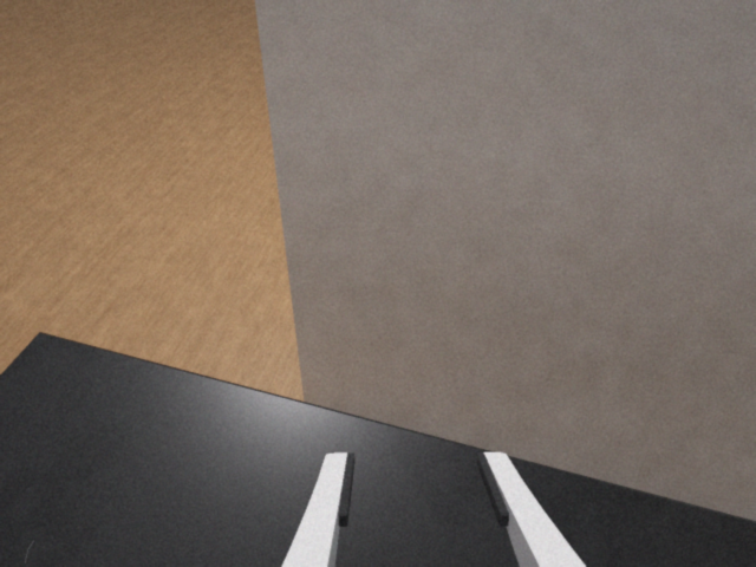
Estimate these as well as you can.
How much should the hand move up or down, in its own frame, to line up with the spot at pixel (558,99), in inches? Up: 7.5 inches
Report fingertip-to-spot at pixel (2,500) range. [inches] 7.8 inches
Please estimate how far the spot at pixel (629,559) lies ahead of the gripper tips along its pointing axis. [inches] 1.9 inches
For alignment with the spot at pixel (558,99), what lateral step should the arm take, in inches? Right: 6.5 inches
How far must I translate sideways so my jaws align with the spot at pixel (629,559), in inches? Right: 4.1 inches
